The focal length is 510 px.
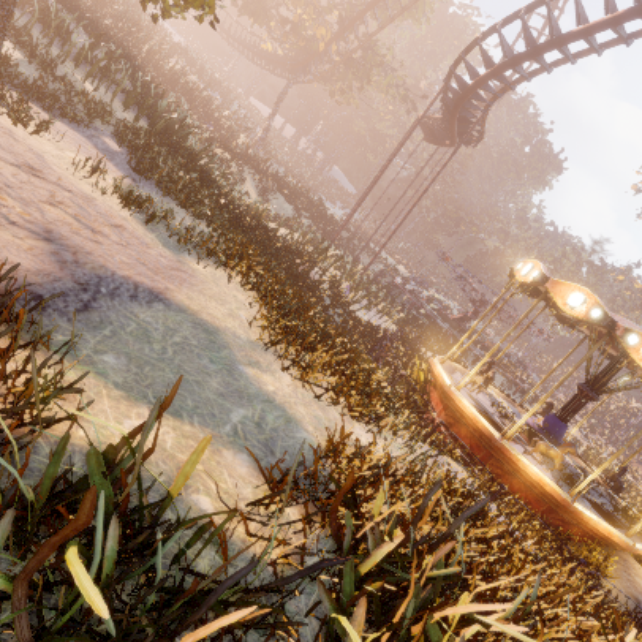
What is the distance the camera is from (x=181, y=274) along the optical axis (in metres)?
7.80

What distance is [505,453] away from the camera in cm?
1174

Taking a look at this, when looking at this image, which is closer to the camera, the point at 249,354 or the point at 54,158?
the point at 249,354

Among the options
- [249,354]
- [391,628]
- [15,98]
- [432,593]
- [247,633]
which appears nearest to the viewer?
[247,633]

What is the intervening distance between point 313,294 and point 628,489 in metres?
21.2

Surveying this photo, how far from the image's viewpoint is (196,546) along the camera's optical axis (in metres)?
3.37

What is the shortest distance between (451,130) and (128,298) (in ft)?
73.4

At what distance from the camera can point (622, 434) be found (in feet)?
149

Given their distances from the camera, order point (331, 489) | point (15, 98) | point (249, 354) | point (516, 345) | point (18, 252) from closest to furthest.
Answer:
1. point (331, 489)
2. point (18, 252)
3. point (249, 354)
4. point (15, 98)
5. point (516, 345)

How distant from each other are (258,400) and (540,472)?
8.50m

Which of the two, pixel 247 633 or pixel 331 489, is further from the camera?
pixel 331 489

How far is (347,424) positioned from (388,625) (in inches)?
145

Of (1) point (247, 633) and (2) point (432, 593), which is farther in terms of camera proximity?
(2) point (432, 593)

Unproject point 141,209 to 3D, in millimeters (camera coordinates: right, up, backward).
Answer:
(-3240, 1940, -9333)

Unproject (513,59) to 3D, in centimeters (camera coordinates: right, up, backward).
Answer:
(664, 891, -1888)

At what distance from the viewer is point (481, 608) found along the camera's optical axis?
3.26 meters

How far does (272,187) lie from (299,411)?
88.4ft

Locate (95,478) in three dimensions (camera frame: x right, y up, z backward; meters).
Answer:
(-1.17, -0.83, -2.53)

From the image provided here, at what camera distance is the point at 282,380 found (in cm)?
681

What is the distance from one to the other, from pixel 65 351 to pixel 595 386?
14.3m

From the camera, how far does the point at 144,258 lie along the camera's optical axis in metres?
7.40

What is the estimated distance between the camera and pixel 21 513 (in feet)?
8.43

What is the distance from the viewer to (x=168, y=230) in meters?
9.31
